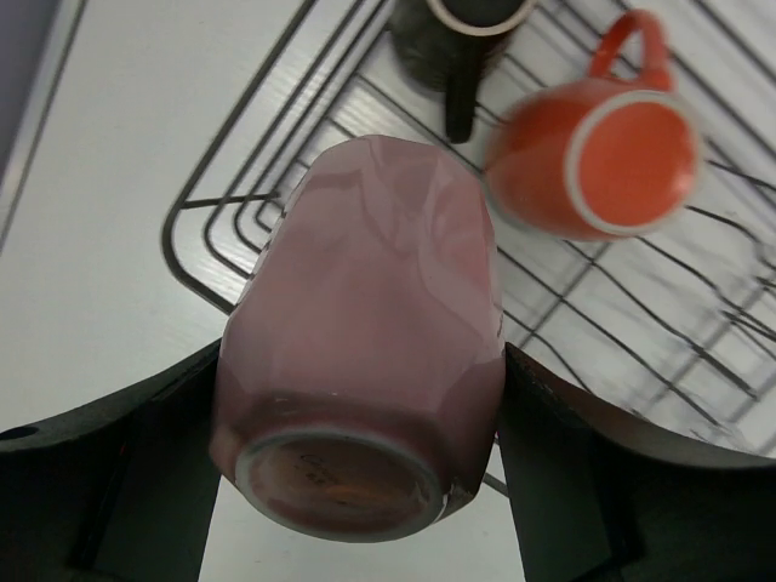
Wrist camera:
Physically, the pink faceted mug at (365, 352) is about five inches in length.
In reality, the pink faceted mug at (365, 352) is three inches wide.
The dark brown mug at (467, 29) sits eight inches from the camera.
